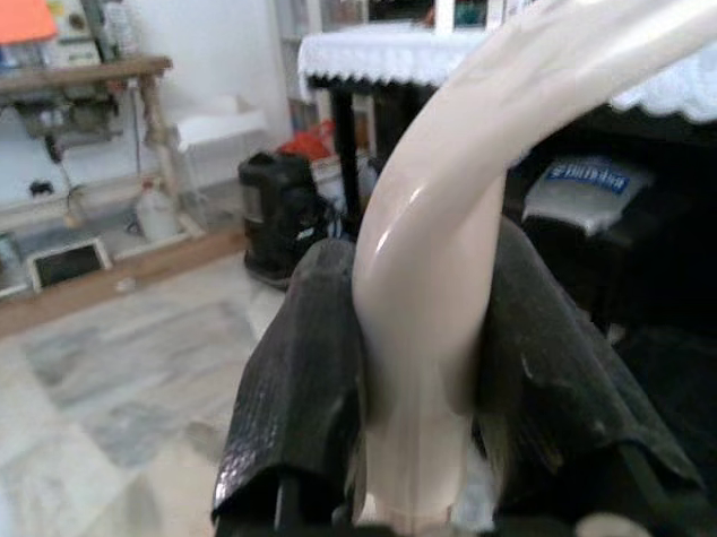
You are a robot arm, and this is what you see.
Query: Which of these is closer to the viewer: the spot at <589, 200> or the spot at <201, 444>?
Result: spot at <589, 200>
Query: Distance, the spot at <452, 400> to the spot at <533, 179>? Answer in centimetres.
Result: 95.2
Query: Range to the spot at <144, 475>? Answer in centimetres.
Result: 93.6
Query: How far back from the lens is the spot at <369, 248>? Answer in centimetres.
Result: 6.2
